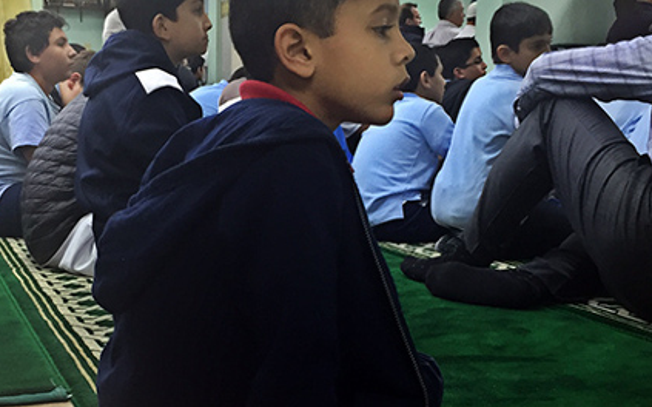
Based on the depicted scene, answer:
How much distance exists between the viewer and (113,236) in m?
0.99

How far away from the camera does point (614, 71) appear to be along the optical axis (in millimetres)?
2019

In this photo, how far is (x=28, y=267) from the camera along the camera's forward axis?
2720 mm

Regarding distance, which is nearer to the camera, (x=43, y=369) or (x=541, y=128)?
(x=43, y=369)

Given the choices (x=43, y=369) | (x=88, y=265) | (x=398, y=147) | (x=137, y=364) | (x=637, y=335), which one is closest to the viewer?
(x=137, y=364)

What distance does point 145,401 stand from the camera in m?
1.01

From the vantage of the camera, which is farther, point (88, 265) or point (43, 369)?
point (88, 265)

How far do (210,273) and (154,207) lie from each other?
0.10 metres

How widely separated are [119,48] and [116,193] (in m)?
0.38

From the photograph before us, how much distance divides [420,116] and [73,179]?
129 cm

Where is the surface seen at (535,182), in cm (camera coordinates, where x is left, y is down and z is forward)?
(-56, -6, 235)

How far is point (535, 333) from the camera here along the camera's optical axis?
2128 mm

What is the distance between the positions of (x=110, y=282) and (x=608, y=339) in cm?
146

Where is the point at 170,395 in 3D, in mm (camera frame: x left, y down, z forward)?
(186, 229, 1001)

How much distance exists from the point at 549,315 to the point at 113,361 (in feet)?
4.91

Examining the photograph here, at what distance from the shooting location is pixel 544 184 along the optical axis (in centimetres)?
236

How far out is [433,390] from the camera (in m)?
1.18

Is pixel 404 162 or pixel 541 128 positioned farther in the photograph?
pixel 404 162

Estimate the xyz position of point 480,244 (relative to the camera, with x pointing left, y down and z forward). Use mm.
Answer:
(-442, 118, 2497)

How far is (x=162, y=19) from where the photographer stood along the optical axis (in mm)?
2155

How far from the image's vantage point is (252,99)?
1.01 metres

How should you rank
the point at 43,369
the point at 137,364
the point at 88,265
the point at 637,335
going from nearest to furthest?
the point at 137,364, the point at 43,369, the point at 637,335, the point at 88,265

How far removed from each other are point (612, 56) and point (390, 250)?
1303 millimetres
